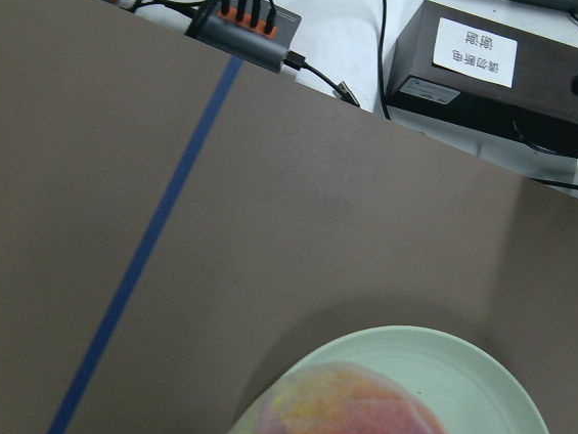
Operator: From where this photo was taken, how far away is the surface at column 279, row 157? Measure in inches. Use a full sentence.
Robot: The estimated depth of the surface at column 279, row 157 from the camera is 14 inches.
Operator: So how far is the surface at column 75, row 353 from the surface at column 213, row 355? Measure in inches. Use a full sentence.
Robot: A string stretched from the surface at column 75, row 353 to the surface at column 213, row 355 would measure 4 inches.
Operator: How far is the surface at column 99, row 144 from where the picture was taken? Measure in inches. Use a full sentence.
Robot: The camera sees the surface at column 99, row 144 at a depth of 14 inches.
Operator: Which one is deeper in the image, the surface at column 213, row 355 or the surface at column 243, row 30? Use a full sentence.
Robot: Of the two, the surface at column 243, row 30 and the surface at column 213, row 355, the farther is the surface at column 243, row 30.
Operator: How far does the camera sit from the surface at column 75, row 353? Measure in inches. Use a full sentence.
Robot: The camera sees the surface at column 75, row 353 at a depth of 13 inches.
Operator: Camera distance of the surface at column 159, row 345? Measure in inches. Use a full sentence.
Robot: From the look of it, the surface at column 159, row 345 is 13 inches from the camera.
